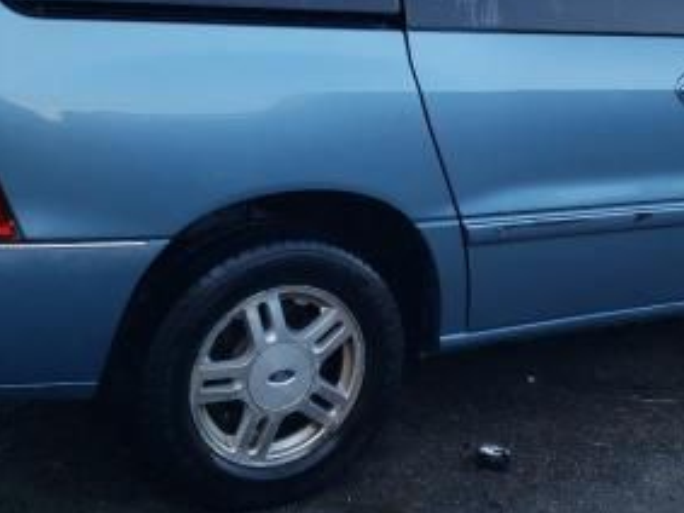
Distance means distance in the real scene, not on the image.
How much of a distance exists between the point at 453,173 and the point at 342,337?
1.61 feet

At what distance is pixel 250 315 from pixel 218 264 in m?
0.16

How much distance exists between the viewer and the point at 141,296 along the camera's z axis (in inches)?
112

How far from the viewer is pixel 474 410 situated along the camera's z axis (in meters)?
3.73

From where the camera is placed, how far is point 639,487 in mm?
3238

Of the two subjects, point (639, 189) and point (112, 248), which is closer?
point (112, 248)

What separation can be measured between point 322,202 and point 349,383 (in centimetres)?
49

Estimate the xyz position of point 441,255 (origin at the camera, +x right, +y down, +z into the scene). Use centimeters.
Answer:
(25, 0, 309)

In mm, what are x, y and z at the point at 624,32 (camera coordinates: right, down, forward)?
(760, -601, 3233)

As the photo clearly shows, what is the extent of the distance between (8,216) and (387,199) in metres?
0.87

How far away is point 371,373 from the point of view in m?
3.14

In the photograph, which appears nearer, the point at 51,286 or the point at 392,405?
the point at 51,286

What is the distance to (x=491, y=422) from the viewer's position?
3.64m

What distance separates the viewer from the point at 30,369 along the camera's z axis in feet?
9.04

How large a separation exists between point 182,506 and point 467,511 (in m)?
0.70

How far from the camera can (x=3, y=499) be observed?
318 centimetres

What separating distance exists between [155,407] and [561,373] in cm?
157

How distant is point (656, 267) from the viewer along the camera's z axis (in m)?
3.43

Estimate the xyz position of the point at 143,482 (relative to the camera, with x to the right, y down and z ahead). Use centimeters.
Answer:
(-50, 58, 327)

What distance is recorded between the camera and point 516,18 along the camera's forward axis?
3.10m
